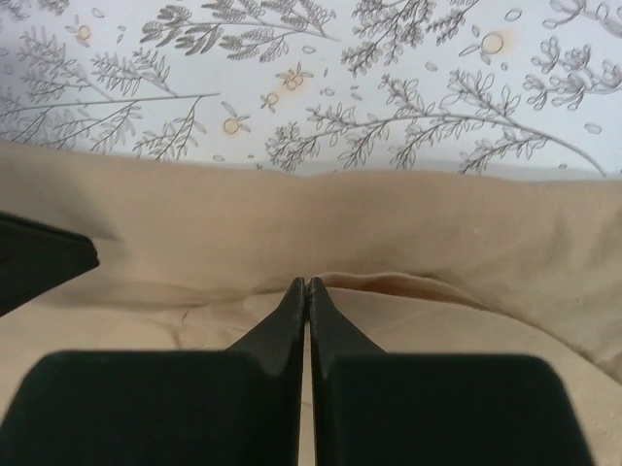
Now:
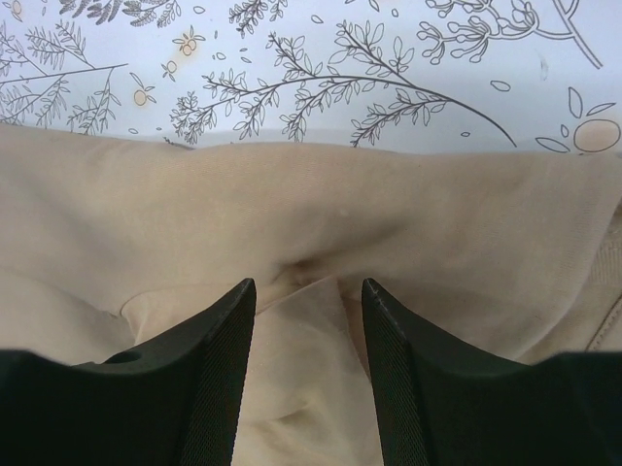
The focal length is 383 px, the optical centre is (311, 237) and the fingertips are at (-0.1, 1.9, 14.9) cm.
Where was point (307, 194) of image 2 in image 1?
[433, 215]
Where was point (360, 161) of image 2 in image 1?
[489, 187]
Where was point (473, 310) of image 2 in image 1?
[594, 309]
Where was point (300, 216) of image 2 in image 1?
[426, 233]
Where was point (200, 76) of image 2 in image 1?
[304, 109]
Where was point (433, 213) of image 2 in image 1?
[560, 232]
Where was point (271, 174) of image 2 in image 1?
[400, 200]
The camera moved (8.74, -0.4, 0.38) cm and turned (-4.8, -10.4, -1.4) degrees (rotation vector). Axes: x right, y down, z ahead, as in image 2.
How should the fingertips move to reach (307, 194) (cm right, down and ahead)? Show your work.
Same point in image 1: (433, 215)
Lens distortion: small
Corrected for the turn = (433, 215) rotated by (4.8, 10.4, 1.4) degrees = (518, 184)
Shift in x = 518 − 307 = 211 px
Pixels from centre = 518 − 311 = 207 px
Depth = (focal length × move right − pixels from centre × move ahead) / shift = (383 × 8.74 − 207 × 0.38) / 211 = (3347.42 − 78.66) / 211 = 3268.76 / 211 = 15.5 cm
Right of the camera = (x − centre x) × depth / focal length = (307 − 311) × 15.5 / 383 = -0.2 cm
Down from the camera = (y − centre y) × depth / focal length = (194 − 237) × 15.5 / 383 = -1.7 cm
Offset = (right, down, depth) − fingertips = (-0.2, -1.7, 15.5) − (-0.1, 1.9, 14.9) = (-0.1, -3.6, 0.6) cm
Is that point where the fingertips would close? no
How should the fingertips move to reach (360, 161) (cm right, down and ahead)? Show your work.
Same point in image 1: (489, 187)
Lens distortion: small
Corrected for the turn = (489, 187) rotated by (4.8, 10.4, 1.4) degrees = (588, 152)
Shift in x = 588 − 360 = 228 px
Pixels from centre = 588 − 311 = 277 px
Depth = (focal length × move right − pixels from centre × move ahead) / shift = (383 × 8.74 − 277 × 0.38) / 228 = (3347.42 − 105.26) / 228 = 3242.16 / 228 = 14.2 cm
Right of the camera = (x − centre x) × depth / focal length = (360 − 311) × 14.2 / 383 = 1.8 cm
Down from the camera = (y − centre y) × depth / focal length = (161 − 237) × 14.2 / 383 = -2.8 cm
Offset = (right, down, depth) − fingertips = (1.8, -2.8, 14.2) − (-0.1, 1.9, 14.9) = (1.9, -4.7, -0.7) cm
Is that point where the fingertips would close? no
